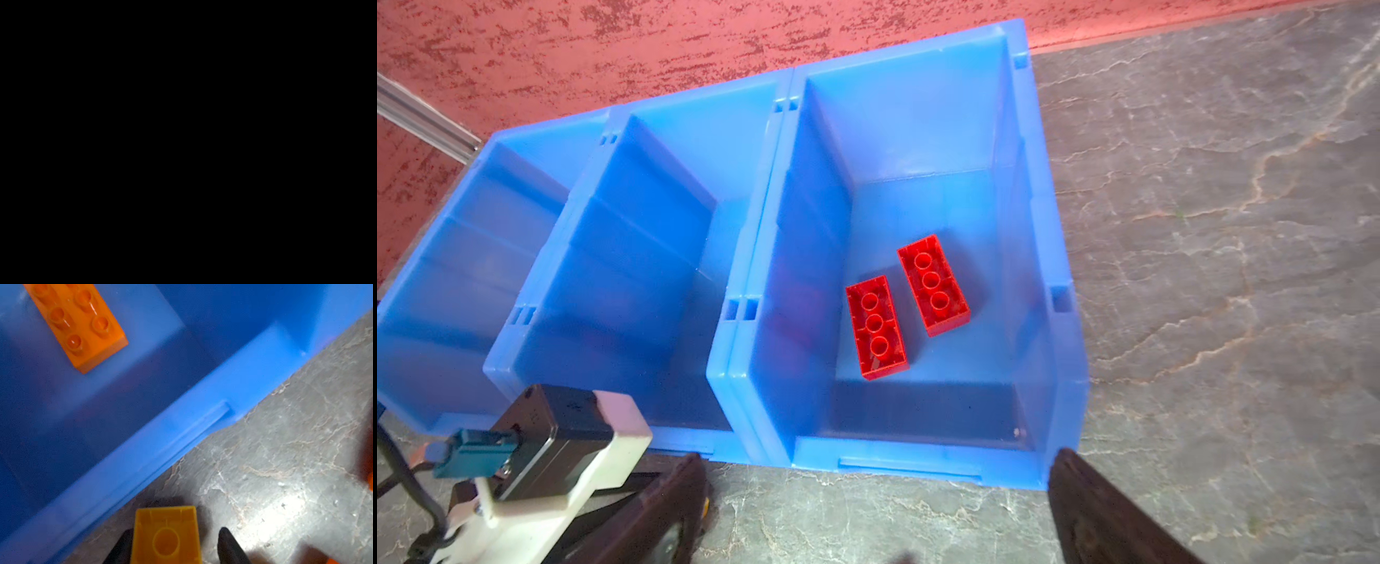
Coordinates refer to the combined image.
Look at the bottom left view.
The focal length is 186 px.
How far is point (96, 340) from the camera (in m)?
0.099
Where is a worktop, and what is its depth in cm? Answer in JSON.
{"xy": [300, 445], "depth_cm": 11.1}
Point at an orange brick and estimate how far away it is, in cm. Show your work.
Location: (74, 315)
Edges: (47, 323), (97, 291)
Apparent size = √((97 - 47)² + (323 - 291)²) = 59 px
Actual size ≈ 3.1 cm
Distance from the camera = focal length × actual size / apparent size = 186 × 3.1 / 59 = 9.8 cm
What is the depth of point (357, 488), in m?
0.111
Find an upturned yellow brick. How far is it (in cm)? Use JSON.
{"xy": [165, 550], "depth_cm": 8.1}
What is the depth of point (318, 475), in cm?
11.1
